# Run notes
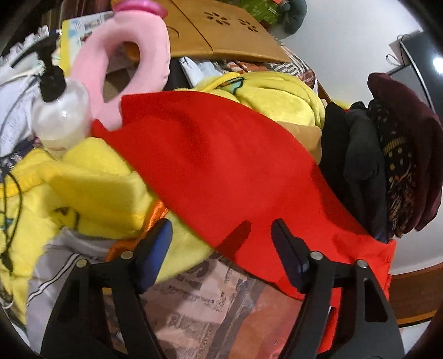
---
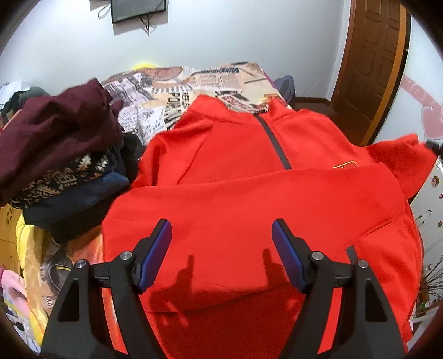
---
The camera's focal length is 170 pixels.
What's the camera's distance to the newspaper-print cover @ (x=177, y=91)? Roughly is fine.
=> It's about 514 millimetres away.
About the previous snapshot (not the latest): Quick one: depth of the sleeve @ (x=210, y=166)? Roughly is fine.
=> It's about 126 millimetres away.
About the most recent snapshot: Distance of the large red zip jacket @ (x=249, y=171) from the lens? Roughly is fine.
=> About 243 millimetres.
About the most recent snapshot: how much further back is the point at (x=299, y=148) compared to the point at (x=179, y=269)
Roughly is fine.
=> The point at (x=299, y=148) is farther by 93 millimetres.
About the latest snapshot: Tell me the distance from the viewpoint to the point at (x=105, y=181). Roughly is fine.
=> The depth is 201 millimetres.
